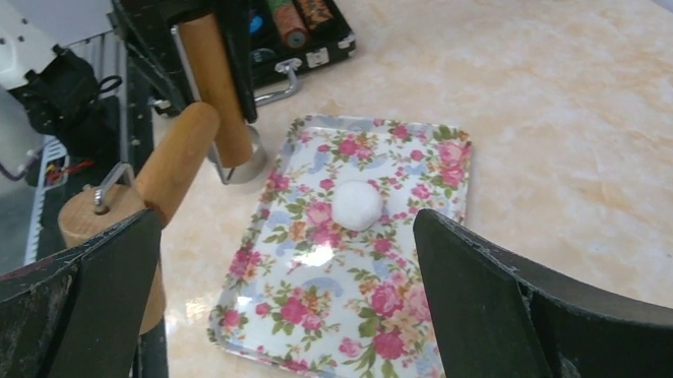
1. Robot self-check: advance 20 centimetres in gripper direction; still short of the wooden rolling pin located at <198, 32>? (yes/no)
No
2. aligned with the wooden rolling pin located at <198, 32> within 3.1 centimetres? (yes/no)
No
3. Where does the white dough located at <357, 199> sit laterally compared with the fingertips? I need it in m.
0.06 metres to the right, approximately.
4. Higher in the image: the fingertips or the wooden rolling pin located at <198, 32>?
The wooden rolling pin located at <198, 32> is higher in the image.
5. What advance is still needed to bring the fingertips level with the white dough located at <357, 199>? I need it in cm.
That'd be 18 centimetres.
